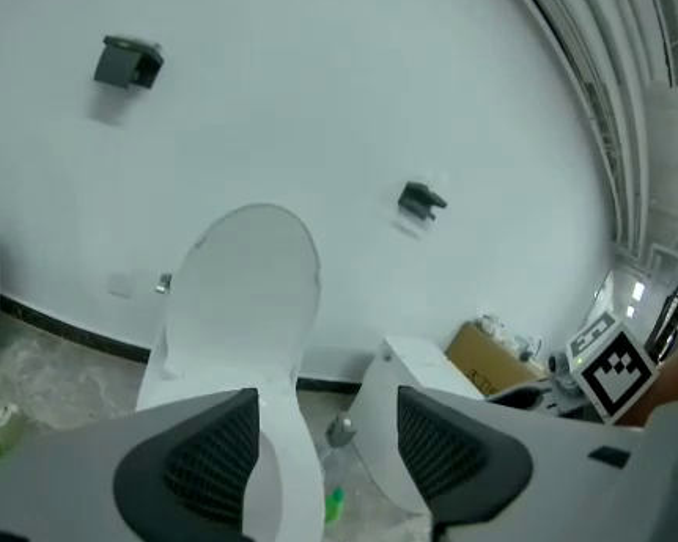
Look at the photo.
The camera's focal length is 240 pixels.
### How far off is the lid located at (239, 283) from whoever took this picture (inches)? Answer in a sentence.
Along the camera's viewing axis, the lid located at (239, 283) is 20.6 inches out.

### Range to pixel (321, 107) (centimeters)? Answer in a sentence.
Along the camera's viewing axis, pixel (321, 107) is 71.0 centimeters out.

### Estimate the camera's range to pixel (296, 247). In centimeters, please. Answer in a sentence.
Pixel (296, 247) lies at roughly 56.7 centimeters from the camera.

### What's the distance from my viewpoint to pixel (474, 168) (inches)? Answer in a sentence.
Pixel (474, 168) lies at roughly 40.1 inches from the camera.

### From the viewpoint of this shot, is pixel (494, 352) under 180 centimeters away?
Yes

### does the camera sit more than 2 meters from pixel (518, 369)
No

